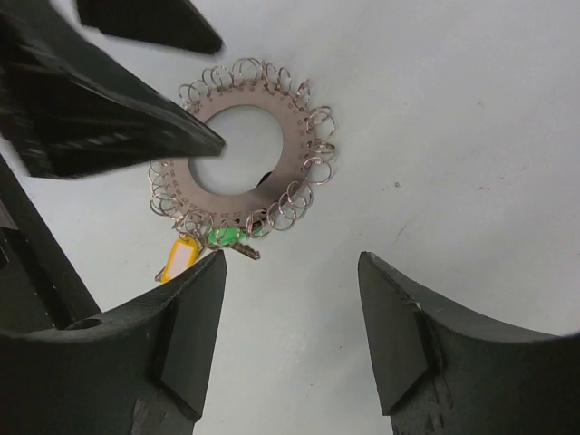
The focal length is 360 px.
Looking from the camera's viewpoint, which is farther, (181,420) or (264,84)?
(264,84)

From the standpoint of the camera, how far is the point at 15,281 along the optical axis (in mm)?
334

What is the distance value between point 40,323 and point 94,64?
28.6 cm

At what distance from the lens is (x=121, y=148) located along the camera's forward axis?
16.4cm

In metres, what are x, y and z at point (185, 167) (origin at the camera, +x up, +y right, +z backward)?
(0.048, -0.099, -0.323)

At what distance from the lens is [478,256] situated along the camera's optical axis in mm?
246

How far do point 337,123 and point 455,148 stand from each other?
0.10 metres

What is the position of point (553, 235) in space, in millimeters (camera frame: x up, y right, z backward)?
(-10, 176, -238)

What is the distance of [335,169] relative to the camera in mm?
288

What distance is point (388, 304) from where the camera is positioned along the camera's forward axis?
0.348 feet

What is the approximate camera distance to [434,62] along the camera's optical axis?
0.953 feet

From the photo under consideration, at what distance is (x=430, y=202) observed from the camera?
0.26 m

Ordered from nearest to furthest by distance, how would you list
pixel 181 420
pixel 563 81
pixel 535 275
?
pixel 181 420
pixel 535 275
pixel 563 81

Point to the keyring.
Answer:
[291,159]

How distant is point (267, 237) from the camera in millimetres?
287

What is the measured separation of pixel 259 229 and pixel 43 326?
0.22m

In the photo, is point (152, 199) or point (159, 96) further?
point (152, 199)

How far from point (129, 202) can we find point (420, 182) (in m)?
0.26
